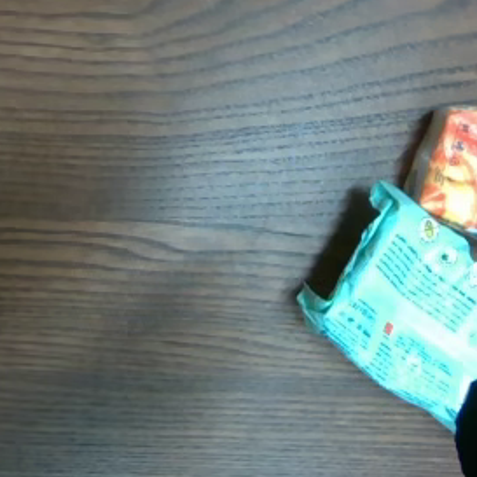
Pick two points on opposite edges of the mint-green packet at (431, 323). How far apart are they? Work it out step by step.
True size ≈ 6.8 cm
Edges: (386, 387), (475, 261)
Apparent size = √((475 − 386)² + (387 − 261)²) = 154 px
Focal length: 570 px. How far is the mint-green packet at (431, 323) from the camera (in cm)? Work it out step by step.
Distance = focal length × true size / apparent size = 570 × 6.8 / 154 = 25.2 cm
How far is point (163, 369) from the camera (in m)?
0.268
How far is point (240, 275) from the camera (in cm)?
26.9
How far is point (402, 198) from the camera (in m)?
0.241
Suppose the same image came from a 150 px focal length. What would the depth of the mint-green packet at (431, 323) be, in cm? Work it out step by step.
Distance = focal length × true size / apparent size = 150 × 6.8 / 154 = 6.6 cm
